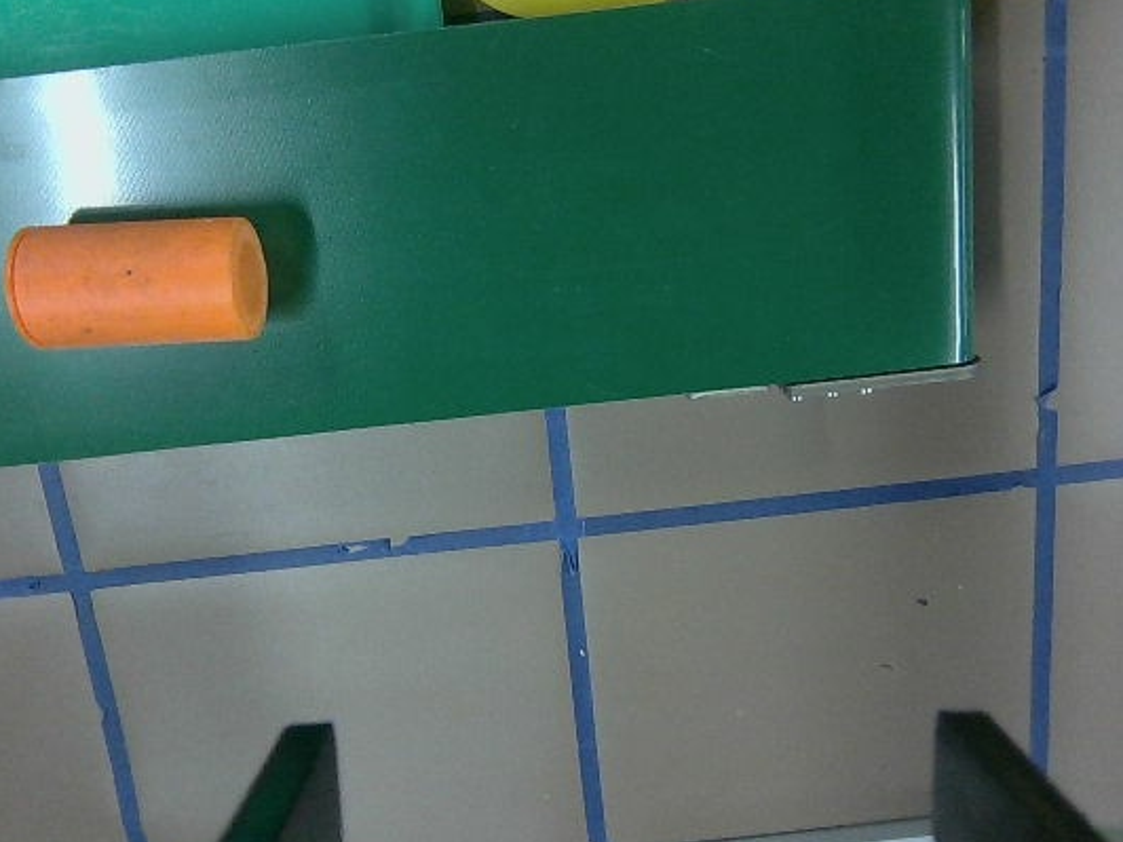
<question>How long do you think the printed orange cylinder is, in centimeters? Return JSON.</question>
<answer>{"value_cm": 9.1}</answer>
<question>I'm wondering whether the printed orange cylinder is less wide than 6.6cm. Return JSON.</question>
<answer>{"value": true}</answer>
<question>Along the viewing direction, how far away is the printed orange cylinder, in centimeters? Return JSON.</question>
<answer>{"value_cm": 35.1}</answer>
